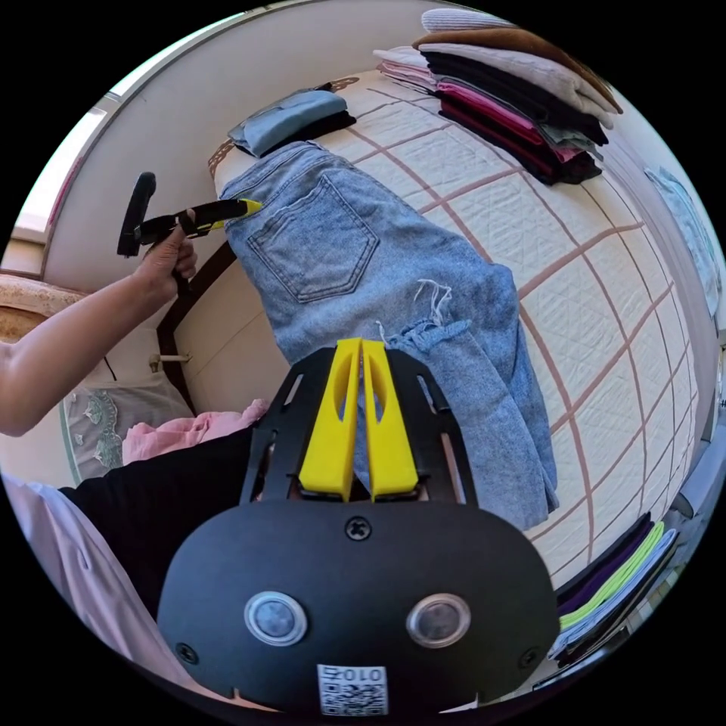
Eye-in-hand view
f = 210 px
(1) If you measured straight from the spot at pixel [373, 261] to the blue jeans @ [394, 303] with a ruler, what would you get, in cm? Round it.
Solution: approx. 9 centimetres
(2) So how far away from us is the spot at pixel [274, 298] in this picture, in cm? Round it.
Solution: approx. 37 centimetres
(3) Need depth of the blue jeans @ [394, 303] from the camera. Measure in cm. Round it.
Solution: approx. 32 centimetres
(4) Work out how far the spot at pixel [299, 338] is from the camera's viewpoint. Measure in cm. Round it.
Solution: approx. 36 centimetres
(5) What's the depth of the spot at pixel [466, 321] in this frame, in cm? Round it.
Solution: approx. 27 centimetres
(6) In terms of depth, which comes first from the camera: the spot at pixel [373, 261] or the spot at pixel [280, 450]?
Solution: the spot at pixel [280, 450]
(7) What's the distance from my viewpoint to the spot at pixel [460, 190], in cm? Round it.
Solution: approx. 32 centimetres
